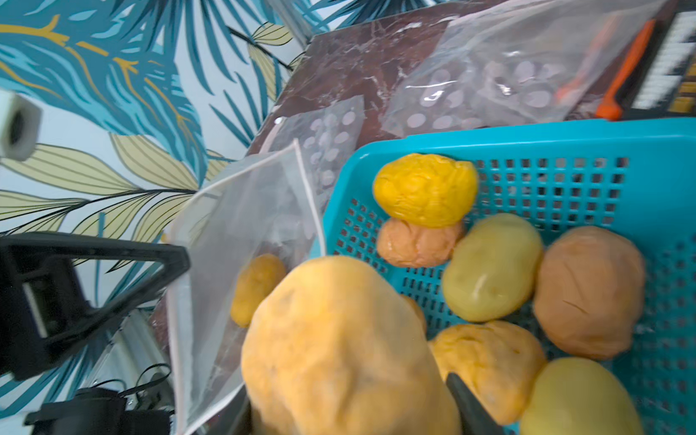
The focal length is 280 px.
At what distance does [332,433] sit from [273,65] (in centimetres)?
81.0

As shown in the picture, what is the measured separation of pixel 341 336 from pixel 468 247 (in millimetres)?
199

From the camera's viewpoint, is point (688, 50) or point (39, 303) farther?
point (688, 50)

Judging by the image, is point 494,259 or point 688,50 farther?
point 688,50

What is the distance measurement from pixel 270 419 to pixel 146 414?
0.414 metres

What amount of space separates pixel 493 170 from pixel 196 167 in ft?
2.060

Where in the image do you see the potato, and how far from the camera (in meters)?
[341, 348], 0.070 meters

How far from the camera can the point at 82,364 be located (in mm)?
575

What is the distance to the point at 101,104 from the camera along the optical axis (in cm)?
51.5

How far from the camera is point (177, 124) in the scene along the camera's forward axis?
1.995 feet

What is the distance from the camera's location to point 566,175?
0.203 m

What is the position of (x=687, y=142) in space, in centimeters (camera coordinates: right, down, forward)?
(18.6, -3.8, 15.3)

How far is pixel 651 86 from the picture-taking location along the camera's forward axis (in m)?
0.253

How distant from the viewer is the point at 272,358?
0.074 meters

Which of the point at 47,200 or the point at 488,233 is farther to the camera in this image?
the point at 47,200

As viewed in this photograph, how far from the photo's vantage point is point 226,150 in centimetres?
69.4

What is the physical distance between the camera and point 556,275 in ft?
0.643

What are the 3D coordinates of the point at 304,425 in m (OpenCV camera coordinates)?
(-0.010, 0.045, 0.065)
